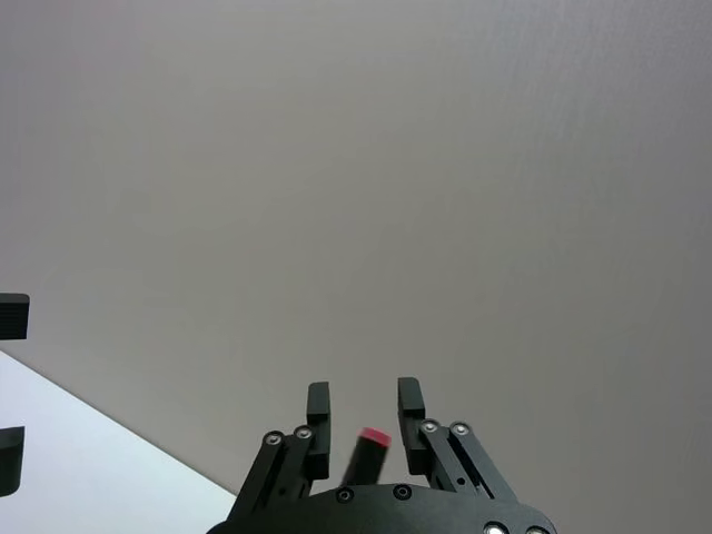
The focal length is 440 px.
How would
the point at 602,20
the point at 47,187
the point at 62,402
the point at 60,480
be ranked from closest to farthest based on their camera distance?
the point at 602,20
the point at 60,480
the point at 62,402
the point at 47,187

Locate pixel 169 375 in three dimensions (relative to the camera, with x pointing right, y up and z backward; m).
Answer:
(-0.169, -0.100, -0.402)

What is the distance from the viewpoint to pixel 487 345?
0.286m

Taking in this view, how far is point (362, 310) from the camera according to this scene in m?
0.324

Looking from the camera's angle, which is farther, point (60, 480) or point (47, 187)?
point (47, 187)

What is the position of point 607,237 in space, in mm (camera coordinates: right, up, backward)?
(151, 18, -259)

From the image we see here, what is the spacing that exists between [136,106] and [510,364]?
408 millimetres

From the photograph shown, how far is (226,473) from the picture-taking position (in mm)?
372

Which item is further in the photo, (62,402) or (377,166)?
(62,402)

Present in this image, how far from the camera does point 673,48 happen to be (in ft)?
0.808

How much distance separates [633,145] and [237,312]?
30.7 centimetres

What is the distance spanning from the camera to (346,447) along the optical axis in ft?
1.075

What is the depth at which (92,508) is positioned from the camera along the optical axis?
1.038 feet

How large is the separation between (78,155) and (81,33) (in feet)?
0.421

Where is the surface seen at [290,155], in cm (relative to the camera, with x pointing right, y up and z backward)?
(-5.0, 9.0, -35.2)

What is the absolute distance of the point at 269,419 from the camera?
0.356 m

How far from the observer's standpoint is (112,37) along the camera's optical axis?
0.438 metres

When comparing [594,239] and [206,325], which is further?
[206,325]

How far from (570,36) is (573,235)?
12.3cm

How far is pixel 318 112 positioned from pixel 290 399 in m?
0.227

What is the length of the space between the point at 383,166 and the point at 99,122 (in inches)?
12.51

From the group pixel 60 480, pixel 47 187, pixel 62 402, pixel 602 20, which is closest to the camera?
pixel 602 20

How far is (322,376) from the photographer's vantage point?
337mm
